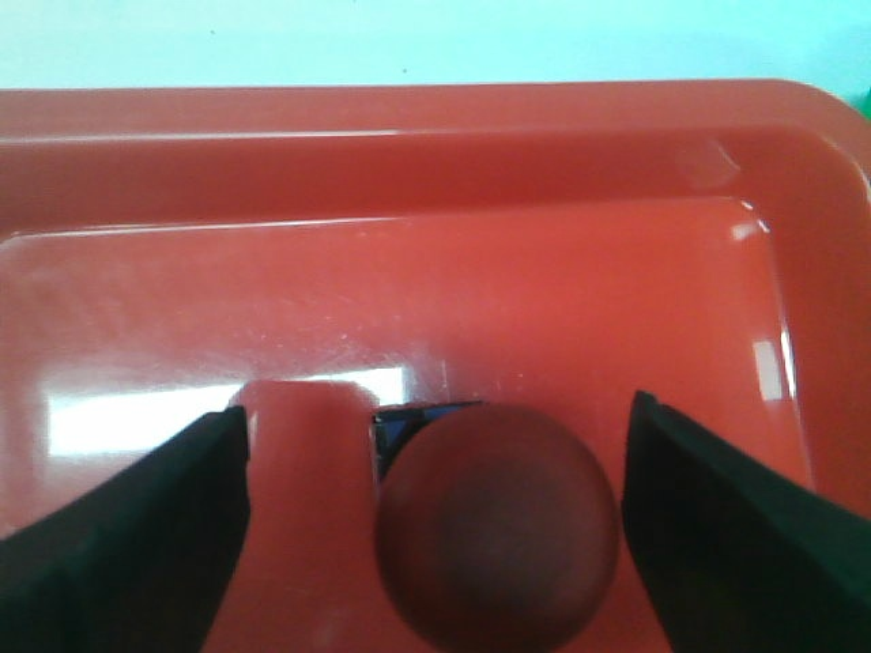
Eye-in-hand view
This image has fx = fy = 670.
What's the left-right separation from the fingertips to the red tray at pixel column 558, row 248 in millimetres?
To line the gripper up with the red tray, it needs to move 34 millimeters to the right.

Quick one: in the hand's frame, is the red tray up or down from the tool line, and how far in millimetres?
The up/down move of the end effector in its own frame that lines it up with the red tray is 22 millimeters up.

Please tell me the depth of the red tray as seen from the camera. Report lengths in millimetres.
The camera is separated from the red tray by 177 millimeters.

